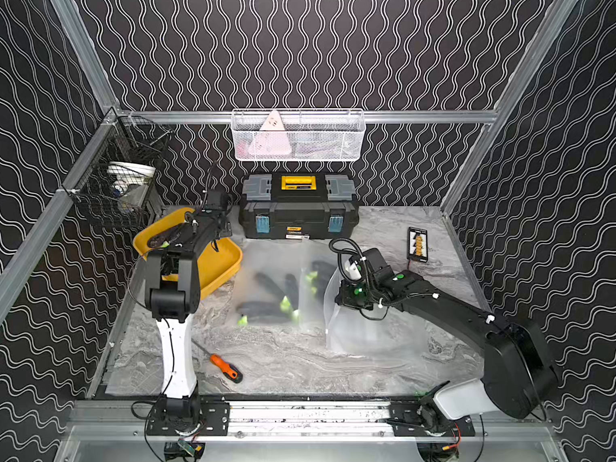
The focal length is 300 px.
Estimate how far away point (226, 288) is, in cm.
99.5
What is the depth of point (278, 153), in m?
0.920
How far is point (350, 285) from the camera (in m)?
0.794
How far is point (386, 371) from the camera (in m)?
0.839
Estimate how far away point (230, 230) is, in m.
0.993
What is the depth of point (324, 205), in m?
0.996
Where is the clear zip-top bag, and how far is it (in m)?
(265, 293), 0.975 m
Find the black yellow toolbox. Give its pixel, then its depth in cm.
(288, 207), 99.9 cm
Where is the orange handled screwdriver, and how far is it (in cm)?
(232, 373), 80.4 cm
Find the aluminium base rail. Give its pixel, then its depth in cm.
(96, 420), 76.8 cm
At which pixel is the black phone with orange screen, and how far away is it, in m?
(416, 238), 1.109 m
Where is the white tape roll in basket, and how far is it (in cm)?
(122, 173), 80.7 cm
